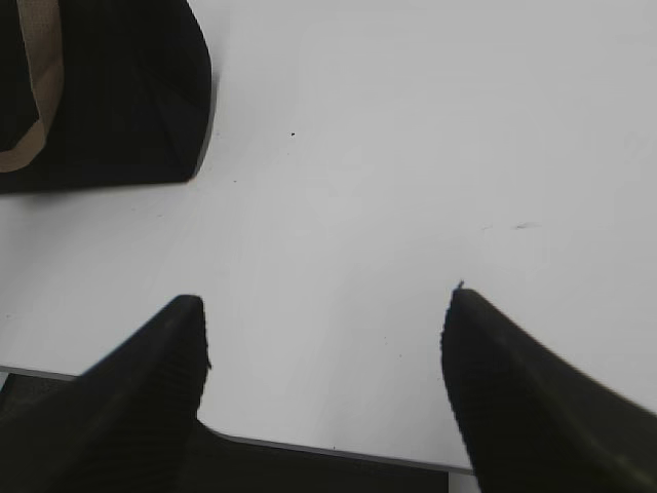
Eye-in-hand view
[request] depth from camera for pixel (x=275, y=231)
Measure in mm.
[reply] Approx. 388 millimetres
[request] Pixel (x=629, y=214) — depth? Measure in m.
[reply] Approx. 0.357 metres
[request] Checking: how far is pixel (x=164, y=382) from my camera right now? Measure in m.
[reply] Approx. 0.092 metres
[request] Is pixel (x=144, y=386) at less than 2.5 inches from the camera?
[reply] No
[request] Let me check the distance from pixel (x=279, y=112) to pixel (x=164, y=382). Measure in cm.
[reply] Approx. 38.2 centimetres
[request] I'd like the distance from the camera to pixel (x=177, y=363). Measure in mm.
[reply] Approx. 99 millimetres
